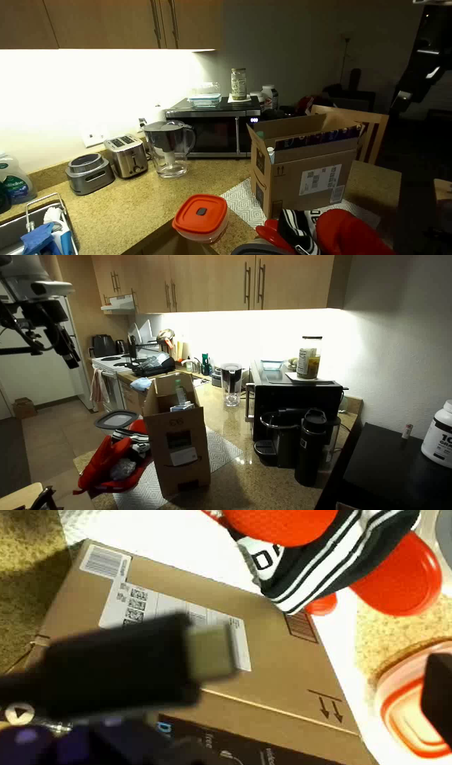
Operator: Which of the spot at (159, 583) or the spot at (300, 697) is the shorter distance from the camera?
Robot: The spot at (300, 697)
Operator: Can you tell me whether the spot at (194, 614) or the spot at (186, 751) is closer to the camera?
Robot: The spot at (186, 751)
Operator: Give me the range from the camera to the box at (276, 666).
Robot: 50.5 cm
